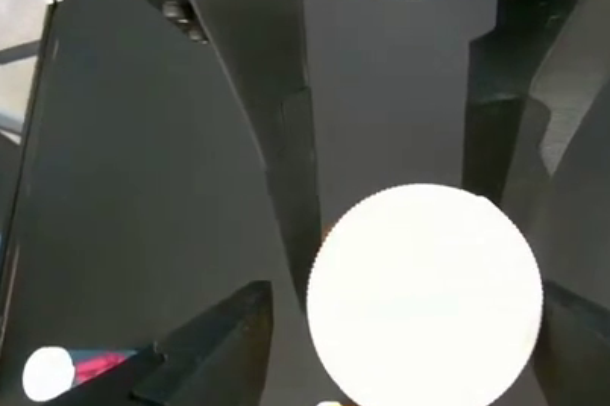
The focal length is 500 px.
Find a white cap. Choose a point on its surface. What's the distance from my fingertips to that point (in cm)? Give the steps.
Where the fingertips would meet: pixel (410, 309), depth: about 10.9 cm
White cap: pixel (427, 285), depth: about 9.1 cm
Forward = object depth - fingertip depth = 9.1 - 10.9 = -1.8 cm
Right of the fingertips: about 0.1 cm
Down from the fingertips: about -0.8 cm
Straight-line distance = sqrt(forward^2 + right^2 + down^2) = sqrt((-1.8)^2 + 0.1^2 + (-0.8)^2) = 2.0 cm
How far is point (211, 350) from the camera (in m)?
0.07
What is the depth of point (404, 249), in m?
0.09
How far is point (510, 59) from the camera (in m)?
0.11
